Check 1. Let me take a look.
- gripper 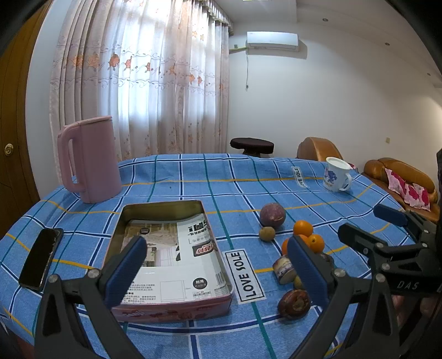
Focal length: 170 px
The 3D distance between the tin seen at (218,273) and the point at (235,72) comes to 284.5 cm.
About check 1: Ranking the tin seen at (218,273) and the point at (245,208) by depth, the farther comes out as the point at (245,208).
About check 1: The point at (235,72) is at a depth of 223.0 cm.
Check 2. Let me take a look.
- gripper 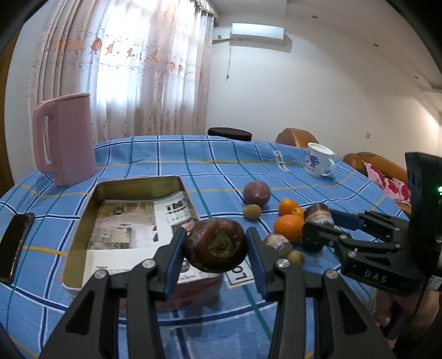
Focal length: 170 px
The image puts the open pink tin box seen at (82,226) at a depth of 15.5 cm.
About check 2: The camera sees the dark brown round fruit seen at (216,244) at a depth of 10.0 cm.
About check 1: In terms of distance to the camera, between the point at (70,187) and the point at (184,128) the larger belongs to the point at (184,128).
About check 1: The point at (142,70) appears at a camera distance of 97.2 cm.
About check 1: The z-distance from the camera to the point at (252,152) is 216.1 cm.
